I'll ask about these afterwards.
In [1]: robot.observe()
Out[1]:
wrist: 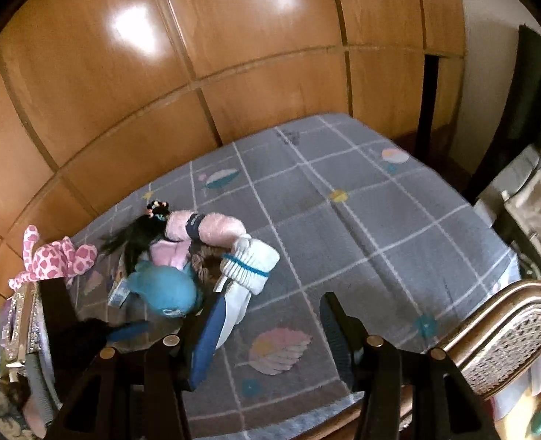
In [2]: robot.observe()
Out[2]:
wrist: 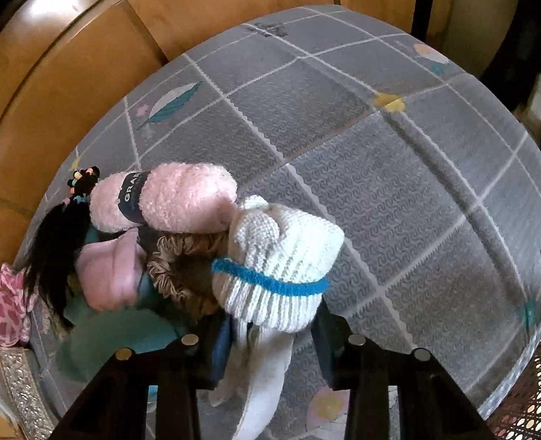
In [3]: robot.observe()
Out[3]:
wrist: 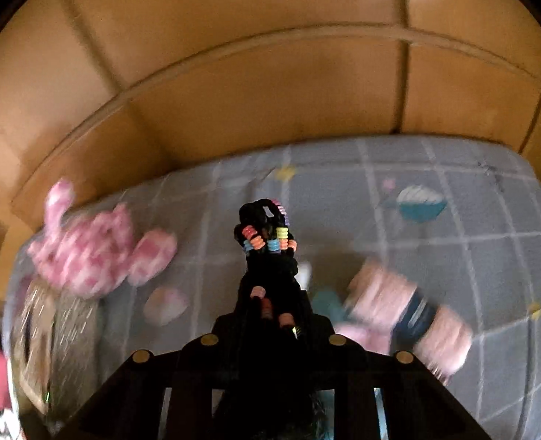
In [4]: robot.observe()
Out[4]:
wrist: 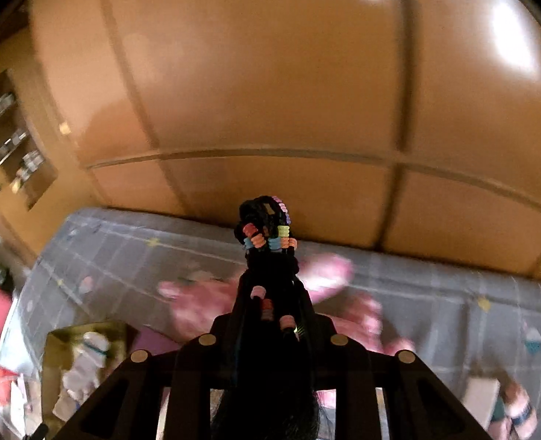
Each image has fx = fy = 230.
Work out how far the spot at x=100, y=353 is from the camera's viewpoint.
about 23.6 cm
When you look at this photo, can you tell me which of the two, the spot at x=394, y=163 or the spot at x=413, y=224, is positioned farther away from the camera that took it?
the spot at x=413, y=224
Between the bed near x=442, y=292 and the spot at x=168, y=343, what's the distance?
about 36.8 cm
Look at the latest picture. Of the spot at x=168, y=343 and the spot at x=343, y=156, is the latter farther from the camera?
yes
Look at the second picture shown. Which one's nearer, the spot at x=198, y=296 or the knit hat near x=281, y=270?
the knit hat near x=281, y=270
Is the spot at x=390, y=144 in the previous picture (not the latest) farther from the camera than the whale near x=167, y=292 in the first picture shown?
yes
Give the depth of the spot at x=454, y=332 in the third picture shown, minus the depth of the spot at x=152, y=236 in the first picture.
-16.4 cm
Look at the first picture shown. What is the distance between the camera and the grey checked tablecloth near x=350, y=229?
about 27.0 cm
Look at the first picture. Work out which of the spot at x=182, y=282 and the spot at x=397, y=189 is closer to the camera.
the spot at x=182, y=282
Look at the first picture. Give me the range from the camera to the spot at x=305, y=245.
about 27.1 cm
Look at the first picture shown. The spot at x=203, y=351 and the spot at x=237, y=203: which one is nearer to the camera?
the spot at x=203, y=351
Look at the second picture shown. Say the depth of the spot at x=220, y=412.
about 10.4 cm
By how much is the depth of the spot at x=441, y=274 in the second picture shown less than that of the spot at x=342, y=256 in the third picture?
10.6 cm
